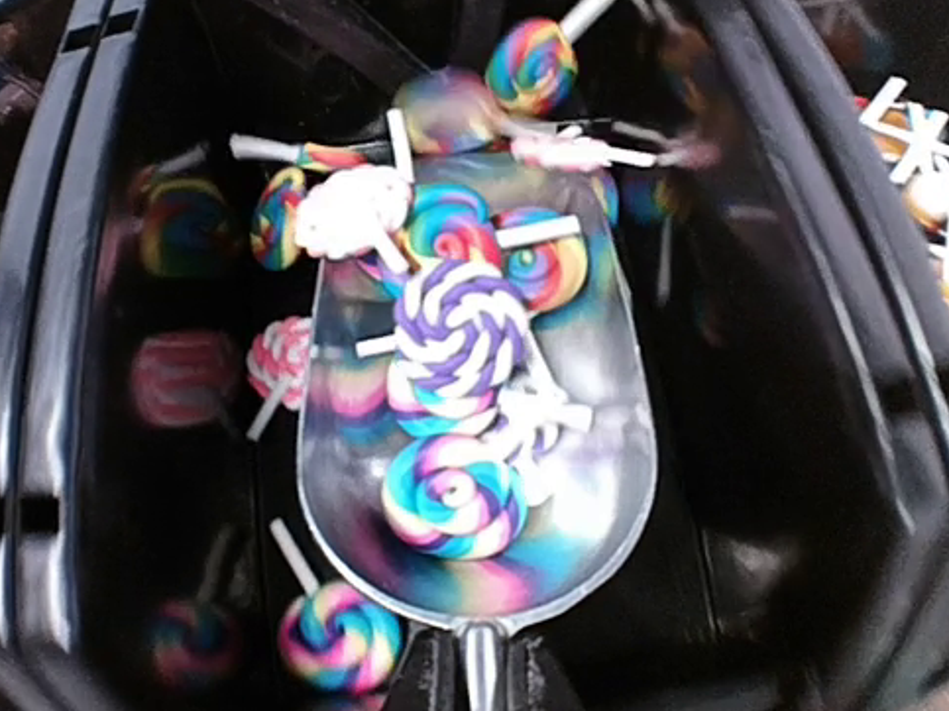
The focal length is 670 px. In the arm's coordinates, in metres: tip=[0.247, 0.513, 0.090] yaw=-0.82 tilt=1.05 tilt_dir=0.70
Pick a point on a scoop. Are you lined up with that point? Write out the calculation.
Scoop: at (576, 539)
Spot straight below the gripper: (482, 654)
Gap right in the image ≈ 0.014 m
Gap up in the image ≈ 0.018 m
Image right, in the arm's axes = (cos(yaw), sin(yaw)) = (cos(-0.82), sin(-0.82)) = (0.682, -0.731)
Image up, in the arm's axes = (-sin(yaw), cos(yaw)) = (0.731, 0.682)
Move = gap right * image right + gap up * image up = 0.014 * (0.682, -0.731) + 0.018 * (0.731, 0.682) = (0.023, 0.002) m
Target = tip + move = (0.247, 0.513) + (0.023, 0.002) = (0.270, 0.515) m
Length of the move = sqrt(0.023^2 + 0.002^2) = 0.023 m
Lined up (within 0.02 m)? 0.023 >= 0.02, so no
